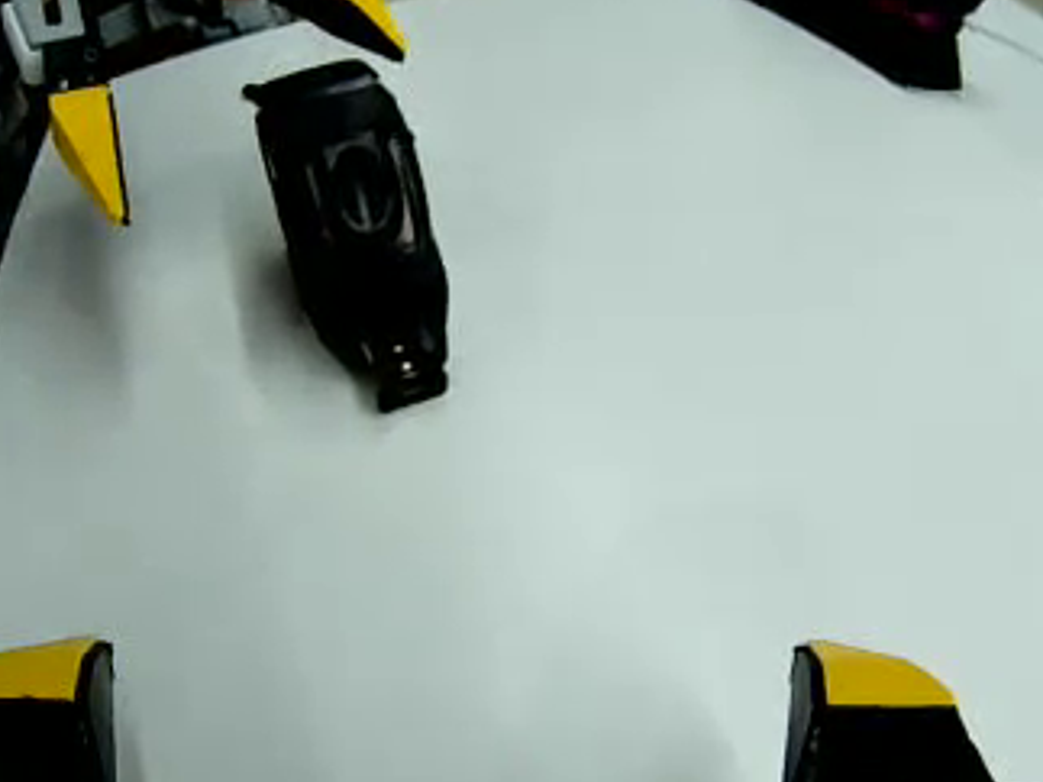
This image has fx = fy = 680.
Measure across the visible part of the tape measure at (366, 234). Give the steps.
Physical span ≈ 4.6 cm
Endpoints: (289, 255), (426, 219)
Span in pixels = √((426 - 289)² + (255 - 219)²) = 142 px
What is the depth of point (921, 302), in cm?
23.2
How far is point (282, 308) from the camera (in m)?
0.253
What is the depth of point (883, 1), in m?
0.398
